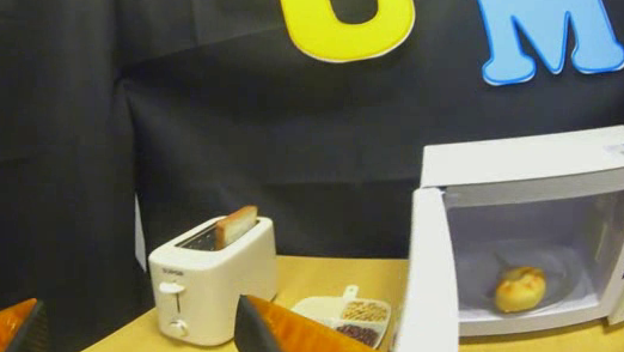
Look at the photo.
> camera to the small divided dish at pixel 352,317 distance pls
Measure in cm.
54.2 cm.
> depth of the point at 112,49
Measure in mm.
839 mm.
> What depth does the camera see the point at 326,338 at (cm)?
12.2 cm.
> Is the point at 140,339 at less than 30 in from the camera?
Yes.
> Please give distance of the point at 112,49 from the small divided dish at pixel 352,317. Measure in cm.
86.8 cm.
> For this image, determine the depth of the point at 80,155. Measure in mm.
747 mm.
